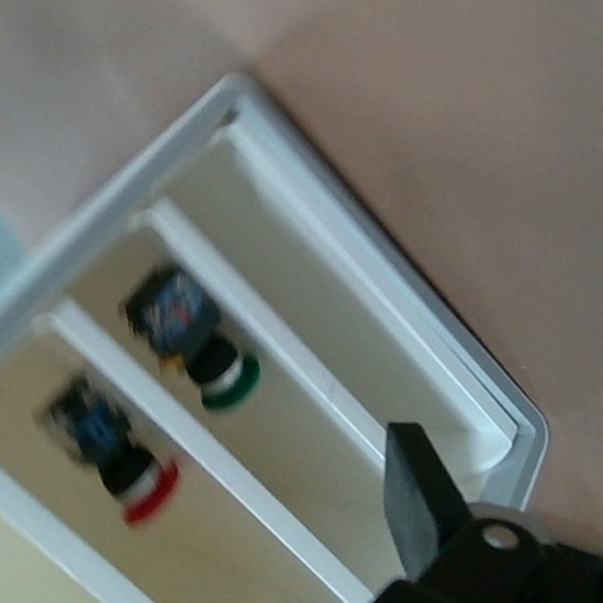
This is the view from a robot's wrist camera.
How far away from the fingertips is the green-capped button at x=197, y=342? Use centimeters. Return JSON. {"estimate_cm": 18.5}
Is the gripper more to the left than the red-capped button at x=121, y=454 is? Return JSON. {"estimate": false}
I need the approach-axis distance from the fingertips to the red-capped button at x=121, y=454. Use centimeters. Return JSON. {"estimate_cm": 17.7}
